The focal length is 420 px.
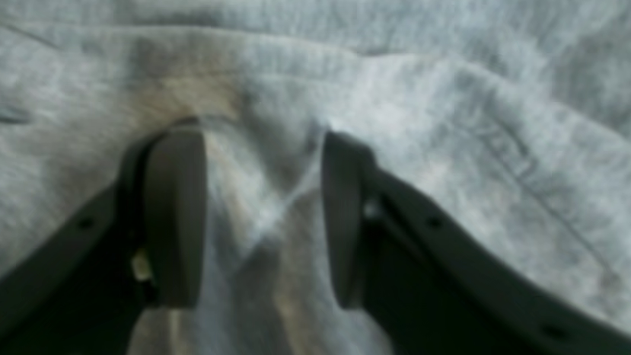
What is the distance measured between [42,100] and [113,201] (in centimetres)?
6.8

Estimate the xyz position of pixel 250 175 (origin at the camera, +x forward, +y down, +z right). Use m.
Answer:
(0.118, -0.001, -0.019)

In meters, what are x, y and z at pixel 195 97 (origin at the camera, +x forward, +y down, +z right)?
(0.124, -0.024, -0.037)

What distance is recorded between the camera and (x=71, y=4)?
5.35 inches

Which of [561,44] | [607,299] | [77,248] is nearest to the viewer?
[77,248]

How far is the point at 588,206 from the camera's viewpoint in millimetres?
110

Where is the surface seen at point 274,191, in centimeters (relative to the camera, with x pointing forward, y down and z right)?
(11.6, 0.4, -1.2)

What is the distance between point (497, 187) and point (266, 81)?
68 mm

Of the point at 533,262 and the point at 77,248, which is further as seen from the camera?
the point at 533,262

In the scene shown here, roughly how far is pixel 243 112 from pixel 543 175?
0.263ft

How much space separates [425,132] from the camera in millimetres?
118

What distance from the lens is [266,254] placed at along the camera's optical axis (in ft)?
0.371

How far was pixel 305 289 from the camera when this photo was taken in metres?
0.111

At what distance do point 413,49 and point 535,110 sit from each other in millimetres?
44

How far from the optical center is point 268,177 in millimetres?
117

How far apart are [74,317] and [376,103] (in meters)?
0.090

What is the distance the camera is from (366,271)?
0.300ft

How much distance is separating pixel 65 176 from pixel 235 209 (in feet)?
0.185

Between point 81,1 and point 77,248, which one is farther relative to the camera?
point 81,1

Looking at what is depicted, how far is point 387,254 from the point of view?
84 millimetres

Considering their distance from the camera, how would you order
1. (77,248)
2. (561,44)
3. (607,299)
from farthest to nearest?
(561,44) → (607,299) → (77,248)

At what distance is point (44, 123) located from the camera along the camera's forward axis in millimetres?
124
